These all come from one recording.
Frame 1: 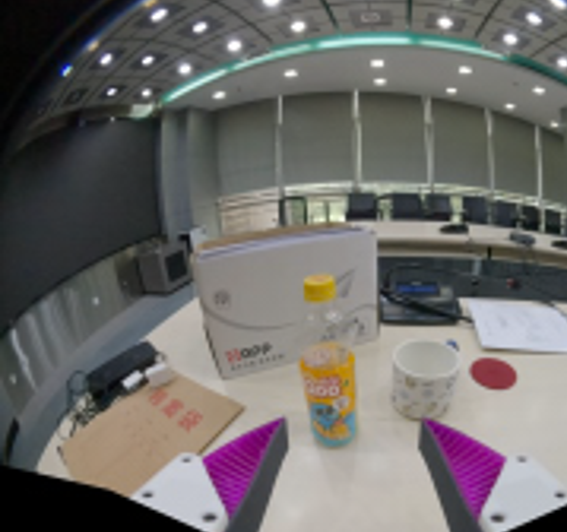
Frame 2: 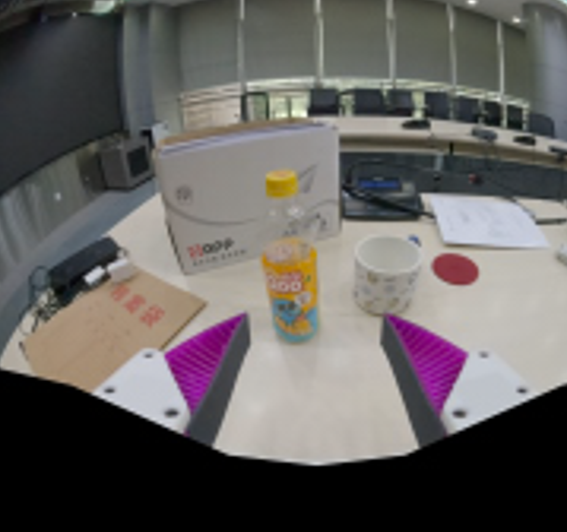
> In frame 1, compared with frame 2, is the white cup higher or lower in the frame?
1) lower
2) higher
1
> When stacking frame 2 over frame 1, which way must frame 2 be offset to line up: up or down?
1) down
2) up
1
